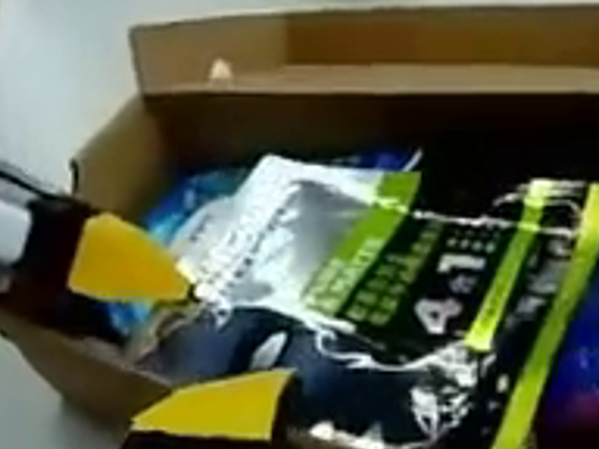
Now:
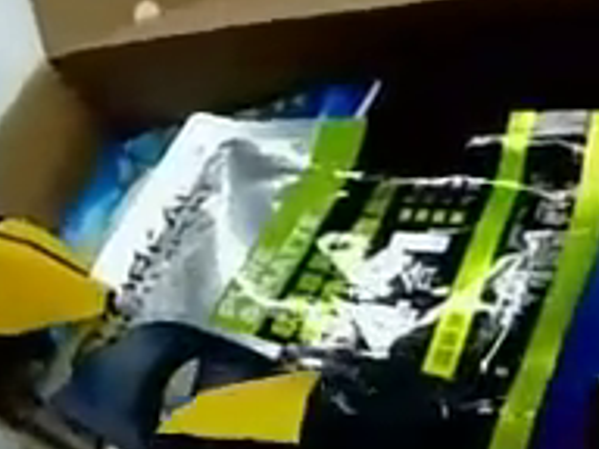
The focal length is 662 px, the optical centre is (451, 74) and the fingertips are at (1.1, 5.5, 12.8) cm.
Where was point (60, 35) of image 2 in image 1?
[153, 76]
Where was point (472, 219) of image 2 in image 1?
[501, 248]
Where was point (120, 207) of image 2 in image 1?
[188, 225]
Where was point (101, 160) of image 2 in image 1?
[170, 187]
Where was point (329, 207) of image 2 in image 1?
[390, 233]
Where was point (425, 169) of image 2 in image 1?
[466, 212]
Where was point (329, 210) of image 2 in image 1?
[390, 235]
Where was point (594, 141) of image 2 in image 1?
[591, 203]
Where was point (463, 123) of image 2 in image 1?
[495, 183]
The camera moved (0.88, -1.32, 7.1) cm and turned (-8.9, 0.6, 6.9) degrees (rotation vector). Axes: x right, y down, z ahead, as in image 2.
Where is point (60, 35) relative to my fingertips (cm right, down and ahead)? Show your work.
In image 1: (153, 76)
Lens distortion: too large to triangulate
Estimated depth ≈ 27.5 cm
Right of the camera ≈ -18.6 cm
Down from the camera ≈ -1.9 cm
From the fingertips = (right, down, depth) - fingertips = (-18.6, -1.9, 27.5) - (1.1, 5.5, 12.8) = (-19.7, -7.4, 14.7) cm
Is that point where the fingertips would close? no
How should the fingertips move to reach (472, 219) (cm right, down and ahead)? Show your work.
In image 1: (501, 248)
Lens distortion: small
Without the rotation = (501, 248) rotated by (8.9, -0.6, -6.9) degrees = (507, 135)
Shift in y = 135 - 219 = -84 px
Pixels from centre = 135 - 74 = 61 px
Depth = (focal length · move down - pixels from centre · move ahead) / shift = (662 · (-1.32) - 61 · 7.1) / (-84) = (-873.84 - 433.1) / (-84) = -1306.94 / (-84) = 15.6 cm
Right of the camera = (x - centre x) · depth / focal length = (472 - 451) · 15.6 / 662 = 0.5 cm
Down from the camera = (y - centre y) · depth / focal length = (219 - 74) · 15.6 / 662 = 3.4 cm
From the fingertips = (right, down, depth) - fingertips = (0.5, 3.4, 15.6) - (1.1, 5.5, 12.8) = (-0.6, -2.1, 2.8) cm
Is that point where the fingertips would close? no
